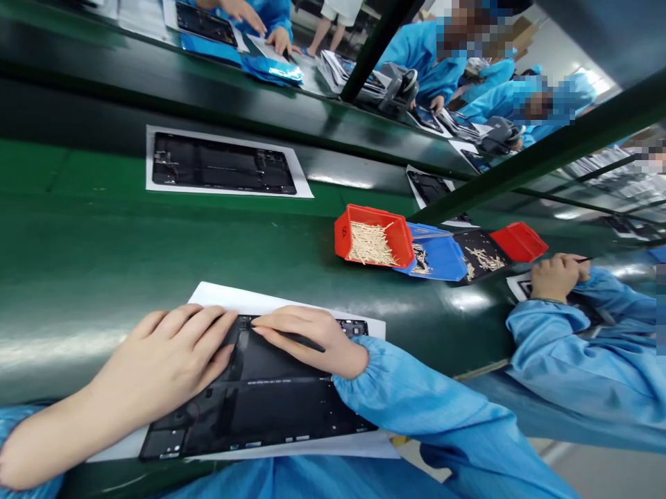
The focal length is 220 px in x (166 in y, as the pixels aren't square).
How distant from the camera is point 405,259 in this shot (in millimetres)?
384

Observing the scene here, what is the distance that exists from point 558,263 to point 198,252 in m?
0.741

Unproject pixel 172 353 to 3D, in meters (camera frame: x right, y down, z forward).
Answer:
(-0.140, 0.120, 0.176)

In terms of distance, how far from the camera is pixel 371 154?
0.646 meters

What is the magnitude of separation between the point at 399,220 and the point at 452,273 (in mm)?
166

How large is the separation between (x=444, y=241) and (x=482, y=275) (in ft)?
0.546

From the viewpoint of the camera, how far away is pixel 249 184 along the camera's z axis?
388mm

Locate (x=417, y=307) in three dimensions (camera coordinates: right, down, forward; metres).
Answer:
(0.147, 0.136, 0.395)

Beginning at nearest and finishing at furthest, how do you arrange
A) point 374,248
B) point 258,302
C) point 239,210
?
1. point 258,302
2. point 239,210
3. point 374,248

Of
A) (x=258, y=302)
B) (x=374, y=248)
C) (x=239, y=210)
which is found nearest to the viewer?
(x=258, y=302)

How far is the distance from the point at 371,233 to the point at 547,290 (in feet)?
1.442

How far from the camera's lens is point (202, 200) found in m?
0.328

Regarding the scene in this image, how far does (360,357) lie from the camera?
249 millimetres

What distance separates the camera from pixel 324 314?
0.244 meters

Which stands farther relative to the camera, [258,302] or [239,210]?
[239,210]

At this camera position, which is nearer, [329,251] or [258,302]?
[258,302]

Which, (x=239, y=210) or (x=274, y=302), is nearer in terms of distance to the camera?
(x=274, y=302)

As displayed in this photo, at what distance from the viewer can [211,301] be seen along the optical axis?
0.255 metres

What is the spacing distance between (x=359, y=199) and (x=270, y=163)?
0.720ft

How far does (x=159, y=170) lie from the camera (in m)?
0.331

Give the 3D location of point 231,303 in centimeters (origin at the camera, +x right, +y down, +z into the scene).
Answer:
(-12.8, 9.1, 26.3)

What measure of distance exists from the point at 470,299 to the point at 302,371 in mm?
399

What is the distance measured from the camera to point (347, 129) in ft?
2.759
